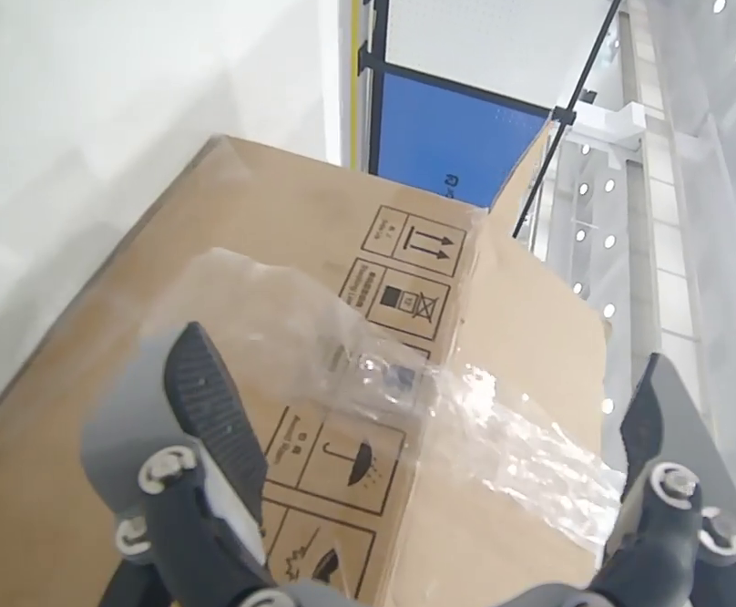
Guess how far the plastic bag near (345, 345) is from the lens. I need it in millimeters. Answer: 189 millimeters
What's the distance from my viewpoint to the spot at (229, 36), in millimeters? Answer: 251 millimeters
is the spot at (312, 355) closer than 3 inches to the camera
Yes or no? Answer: no
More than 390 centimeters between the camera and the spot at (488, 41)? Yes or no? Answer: no
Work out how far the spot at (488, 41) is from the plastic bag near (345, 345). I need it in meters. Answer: 2.354 meters
